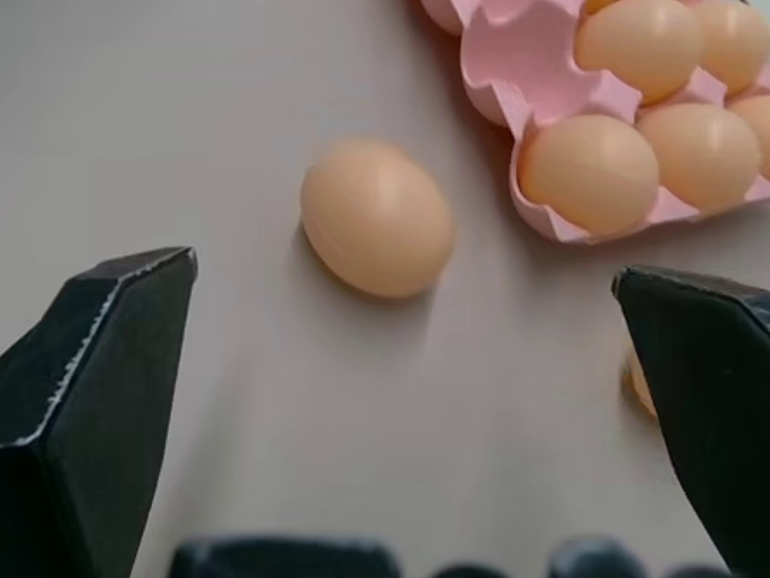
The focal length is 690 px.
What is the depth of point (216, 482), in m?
0.157
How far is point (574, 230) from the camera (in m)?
0.203
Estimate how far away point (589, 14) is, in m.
0.255
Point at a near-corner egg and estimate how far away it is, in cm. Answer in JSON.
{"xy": [708, 150], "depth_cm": 21.5}
